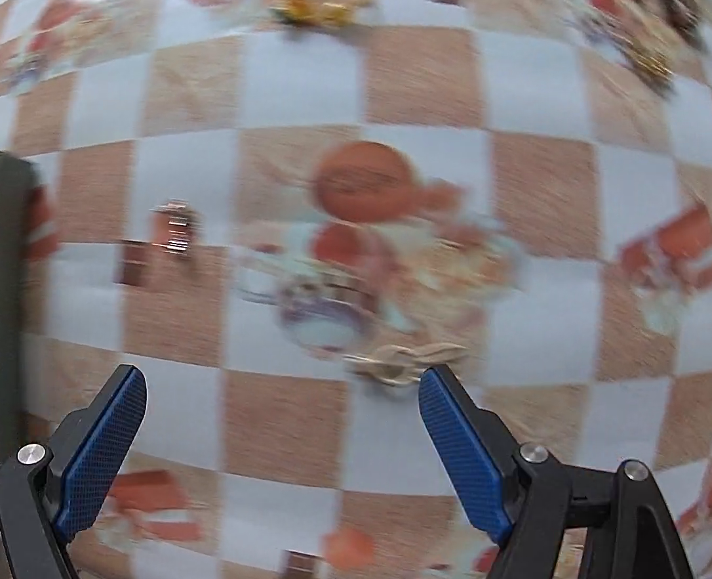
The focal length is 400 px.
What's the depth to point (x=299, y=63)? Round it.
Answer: approx. 8 inches
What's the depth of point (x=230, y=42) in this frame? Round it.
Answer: approx. 8 inches
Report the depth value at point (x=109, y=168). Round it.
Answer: approx. 8 inches
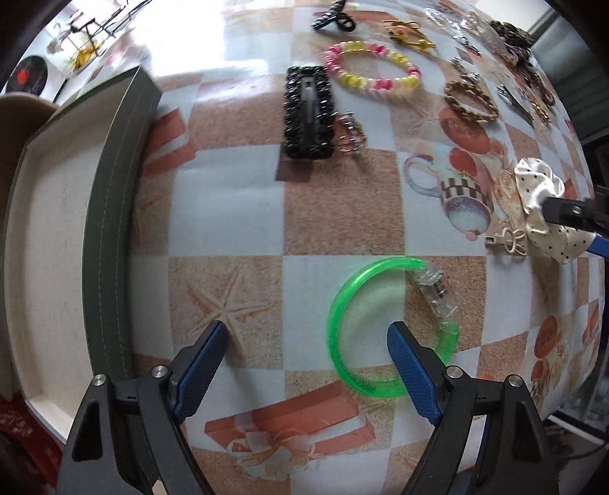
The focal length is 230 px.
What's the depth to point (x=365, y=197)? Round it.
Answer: approx. 5 inches
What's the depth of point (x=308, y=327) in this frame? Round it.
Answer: approx. 5 inches
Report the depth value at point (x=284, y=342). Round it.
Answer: approx. 5 inches
